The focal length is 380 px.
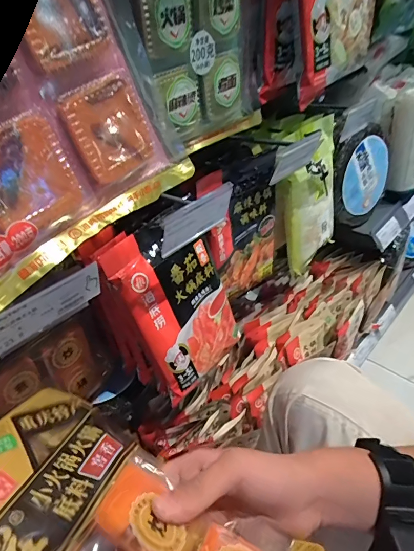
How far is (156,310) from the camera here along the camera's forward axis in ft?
1.463

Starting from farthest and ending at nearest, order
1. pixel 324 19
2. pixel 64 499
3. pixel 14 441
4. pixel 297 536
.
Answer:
1. pixel 324 19
2. pixel 297 536
3. pixel 14 441
4. pixel 64 499

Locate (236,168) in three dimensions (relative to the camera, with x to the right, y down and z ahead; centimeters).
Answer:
(4.2, -15.4, 56.0)

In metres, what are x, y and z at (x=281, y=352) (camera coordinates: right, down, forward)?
(0.139, 0.146, 0.717)

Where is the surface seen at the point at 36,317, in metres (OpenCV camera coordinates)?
(-0.130, 0.033, 0.280)

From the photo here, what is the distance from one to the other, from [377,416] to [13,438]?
0.332m

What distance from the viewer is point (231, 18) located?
1.281 feet

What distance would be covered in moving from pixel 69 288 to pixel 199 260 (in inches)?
8.95

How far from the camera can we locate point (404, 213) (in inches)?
37.91

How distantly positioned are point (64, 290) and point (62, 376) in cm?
21.8

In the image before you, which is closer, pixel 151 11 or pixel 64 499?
pixel 64 499

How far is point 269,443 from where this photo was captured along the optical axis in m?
0.438

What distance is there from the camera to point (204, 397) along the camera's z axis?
2.107 feet

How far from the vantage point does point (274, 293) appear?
827 mm

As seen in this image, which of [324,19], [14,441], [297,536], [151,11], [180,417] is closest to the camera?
[14,441]

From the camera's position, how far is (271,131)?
27.41 inches

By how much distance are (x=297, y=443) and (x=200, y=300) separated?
20.5 cm

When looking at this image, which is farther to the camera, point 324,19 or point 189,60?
point 324,19

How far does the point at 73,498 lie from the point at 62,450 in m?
0.041

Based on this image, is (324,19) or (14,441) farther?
(324,19)

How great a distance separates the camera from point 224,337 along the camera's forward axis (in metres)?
0.539

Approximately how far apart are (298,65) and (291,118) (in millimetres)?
230

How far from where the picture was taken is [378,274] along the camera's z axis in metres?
0.906
